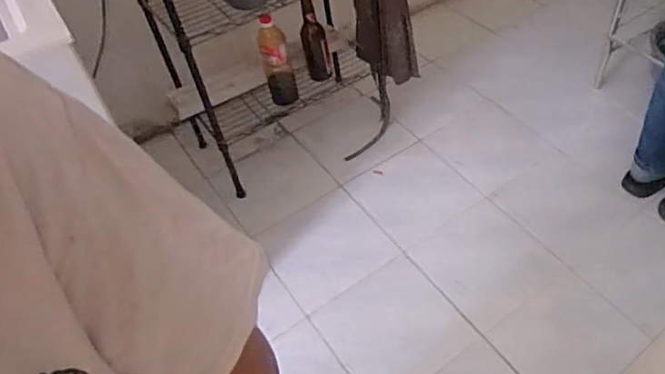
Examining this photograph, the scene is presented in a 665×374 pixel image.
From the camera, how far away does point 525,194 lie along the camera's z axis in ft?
4.977

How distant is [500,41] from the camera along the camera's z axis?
198.0cm

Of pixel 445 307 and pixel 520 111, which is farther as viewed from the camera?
pixel 520 111

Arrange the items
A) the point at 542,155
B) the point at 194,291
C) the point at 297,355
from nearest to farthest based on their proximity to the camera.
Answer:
1. the point at 194,291
2. the point at 297,355
3. the point at 542,155

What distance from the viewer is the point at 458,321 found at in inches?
51.14

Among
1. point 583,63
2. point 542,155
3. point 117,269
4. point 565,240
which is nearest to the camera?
point 117,269

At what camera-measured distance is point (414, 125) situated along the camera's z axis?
1692 millimetres

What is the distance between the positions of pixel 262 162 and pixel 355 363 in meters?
0.694

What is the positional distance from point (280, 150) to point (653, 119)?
106.5 cm

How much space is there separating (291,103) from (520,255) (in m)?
0.744

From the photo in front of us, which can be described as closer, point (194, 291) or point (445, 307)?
point (194, 291)

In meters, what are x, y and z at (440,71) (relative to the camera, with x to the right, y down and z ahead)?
(0.377, -0.403, 1.874)

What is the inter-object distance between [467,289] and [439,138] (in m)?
0.502

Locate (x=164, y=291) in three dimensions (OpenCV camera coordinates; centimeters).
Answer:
(-8.7, 5.4, 30.2)

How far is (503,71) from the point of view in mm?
1881

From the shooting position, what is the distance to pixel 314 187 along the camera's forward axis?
5.296 ft

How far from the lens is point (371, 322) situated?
4.338ft

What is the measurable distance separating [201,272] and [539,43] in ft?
6.324

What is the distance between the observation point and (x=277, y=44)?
1.430 meters

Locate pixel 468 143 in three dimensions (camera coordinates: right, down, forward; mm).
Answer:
(417, -132, 1643)

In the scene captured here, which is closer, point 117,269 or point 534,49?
point 117,269

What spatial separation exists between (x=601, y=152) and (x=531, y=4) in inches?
31.01

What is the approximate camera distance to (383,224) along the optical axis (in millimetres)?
1490
